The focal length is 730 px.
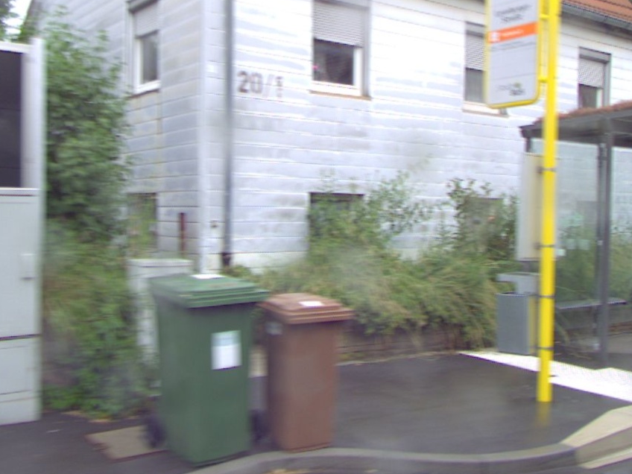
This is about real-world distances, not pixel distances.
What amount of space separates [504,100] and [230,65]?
3.60 metres

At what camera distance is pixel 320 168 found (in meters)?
9.61

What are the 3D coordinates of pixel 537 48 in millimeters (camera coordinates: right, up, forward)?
(1758, 1453, 6098)

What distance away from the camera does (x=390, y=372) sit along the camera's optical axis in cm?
745

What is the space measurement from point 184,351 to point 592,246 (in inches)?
271

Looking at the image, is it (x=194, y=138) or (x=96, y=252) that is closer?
(x=96, y=252)

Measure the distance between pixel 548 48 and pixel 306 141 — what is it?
3914 millimetres

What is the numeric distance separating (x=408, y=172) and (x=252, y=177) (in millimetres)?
2770

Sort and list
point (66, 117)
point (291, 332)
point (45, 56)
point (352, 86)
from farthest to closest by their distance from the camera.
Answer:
point (352, 86) → point (66, 117) → point (45, 56) → point (291, 332)

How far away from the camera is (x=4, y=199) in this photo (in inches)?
186

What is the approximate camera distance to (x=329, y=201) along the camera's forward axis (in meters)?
10.0

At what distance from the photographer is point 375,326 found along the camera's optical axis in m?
7.32

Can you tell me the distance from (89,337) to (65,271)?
55cm

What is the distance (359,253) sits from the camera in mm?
7926

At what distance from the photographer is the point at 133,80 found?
10.0m

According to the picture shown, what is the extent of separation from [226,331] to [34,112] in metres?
2.45

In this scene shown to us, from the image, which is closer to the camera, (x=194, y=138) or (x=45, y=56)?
(x=45, y=56)

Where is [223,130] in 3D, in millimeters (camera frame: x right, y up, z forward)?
(-1097, 1201, 8540)

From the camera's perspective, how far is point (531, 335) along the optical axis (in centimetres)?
617

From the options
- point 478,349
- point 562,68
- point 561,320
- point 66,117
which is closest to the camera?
point 66,117

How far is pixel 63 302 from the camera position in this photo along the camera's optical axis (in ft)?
17.1

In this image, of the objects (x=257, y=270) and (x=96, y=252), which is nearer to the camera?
(x=96, y=252)

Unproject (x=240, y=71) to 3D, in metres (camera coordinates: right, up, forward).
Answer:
(-0.92, 1.91, 8.77)
